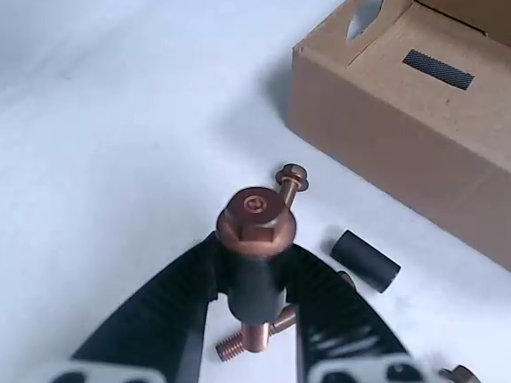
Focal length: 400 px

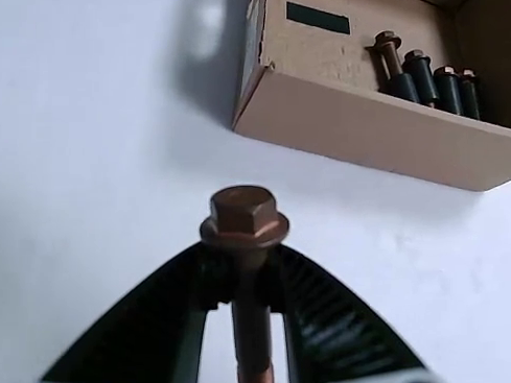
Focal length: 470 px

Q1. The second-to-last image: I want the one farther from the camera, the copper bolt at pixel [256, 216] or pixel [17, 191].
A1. pixel [17, 191]

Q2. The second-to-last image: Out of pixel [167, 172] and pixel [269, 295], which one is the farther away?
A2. pixel [167, 172]

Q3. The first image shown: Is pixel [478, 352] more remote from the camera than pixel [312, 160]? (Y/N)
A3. N

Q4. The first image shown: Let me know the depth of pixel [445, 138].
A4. 18.5 centimetres

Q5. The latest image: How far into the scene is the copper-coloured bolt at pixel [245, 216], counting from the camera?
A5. 11.6 centimetres

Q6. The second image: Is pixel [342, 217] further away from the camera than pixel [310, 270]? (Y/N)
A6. Y

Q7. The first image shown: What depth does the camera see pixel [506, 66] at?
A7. 29.9 centimetres

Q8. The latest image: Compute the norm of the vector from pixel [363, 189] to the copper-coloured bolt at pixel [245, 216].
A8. 19.2 centimetres

